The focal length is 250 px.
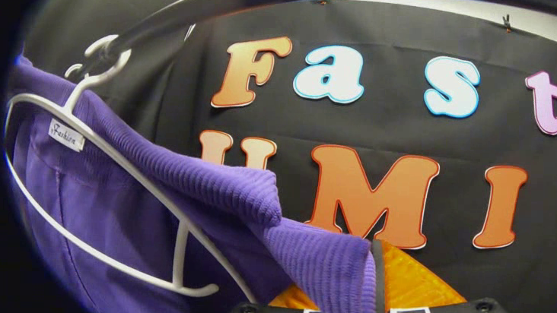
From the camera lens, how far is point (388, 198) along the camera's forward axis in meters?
0.639

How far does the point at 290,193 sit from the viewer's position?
2.493 feet

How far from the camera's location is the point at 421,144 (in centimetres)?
64.0

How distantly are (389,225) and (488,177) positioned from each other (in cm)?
35.6

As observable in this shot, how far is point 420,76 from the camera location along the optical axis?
0.708 m

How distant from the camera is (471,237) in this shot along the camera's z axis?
0.509 metres

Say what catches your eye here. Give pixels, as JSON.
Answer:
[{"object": "hanger", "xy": [161, 200]}, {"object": "garment", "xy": [216, 193]}]

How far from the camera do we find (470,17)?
68.2 cm

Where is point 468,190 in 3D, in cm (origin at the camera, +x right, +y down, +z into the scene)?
(54.1, 13.0, 54.7)

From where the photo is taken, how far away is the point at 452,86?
64.9 centimetres

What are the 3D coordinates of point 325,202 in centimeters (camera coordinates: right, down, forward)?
(13.4, 15.8, 71.0)

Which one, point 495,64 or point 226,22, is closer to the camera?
point 495,64

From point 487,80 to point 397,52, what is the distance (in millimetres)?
381

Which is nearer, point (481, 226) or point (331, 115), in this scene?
point (481, 226)

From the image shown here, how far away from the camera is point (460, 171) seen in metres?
0.569

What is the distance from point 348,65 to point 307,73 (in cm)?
16.2

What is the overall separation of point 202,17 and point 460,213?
76.1cm

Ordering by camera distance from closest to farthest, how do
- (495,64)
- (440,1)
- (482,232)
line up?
(482,232), (495,64), (440,1)
